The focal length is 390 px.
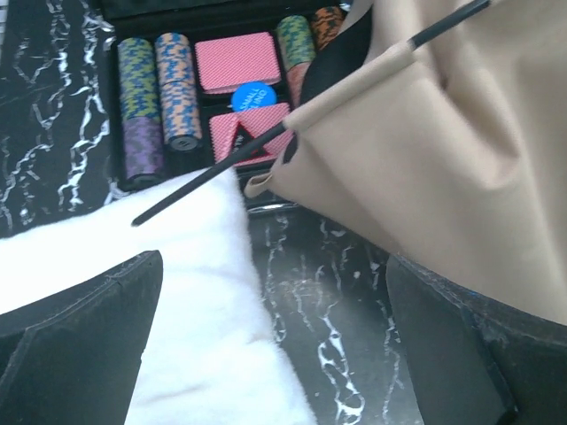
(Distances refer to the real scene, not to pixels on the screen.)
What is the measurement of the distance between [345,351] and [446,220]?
199mm

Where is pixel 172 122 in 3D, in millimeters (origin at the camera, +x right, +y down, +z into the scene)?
(-117, -94, 403)

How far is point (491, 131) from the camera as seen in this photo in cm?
21.7

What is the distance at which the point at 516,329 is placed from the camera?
0.076m

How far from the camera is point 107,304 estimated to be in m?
0.102

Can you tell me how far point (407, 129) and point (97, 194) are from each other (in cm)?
34.8

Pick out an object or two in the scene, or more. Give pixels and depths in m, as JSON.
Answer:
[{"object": "canvas", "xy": [495, 159], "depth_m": 0.216}]

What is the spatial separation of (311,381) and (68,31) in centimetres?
51.9

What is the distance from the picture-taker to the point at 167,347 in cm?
28.6

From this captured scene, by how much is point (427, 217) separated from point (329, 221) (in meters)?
0.187

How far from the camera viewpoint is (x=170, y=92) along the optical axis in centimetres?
41.5

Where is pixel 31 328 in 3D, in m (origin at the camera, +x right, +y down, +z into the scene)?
(-0.050, 0.023, 0.074)

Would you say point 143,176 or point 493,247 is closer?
point 493,247

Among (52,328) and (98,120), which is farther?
(98,120)

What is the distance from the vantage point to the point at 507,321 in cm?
8.2

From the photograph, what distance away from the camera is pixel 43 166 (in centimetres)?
43.5

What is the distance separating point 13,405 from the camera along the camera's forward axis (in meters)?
0.066

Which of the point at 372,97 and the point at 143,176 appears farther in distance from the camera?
the point at 143,176
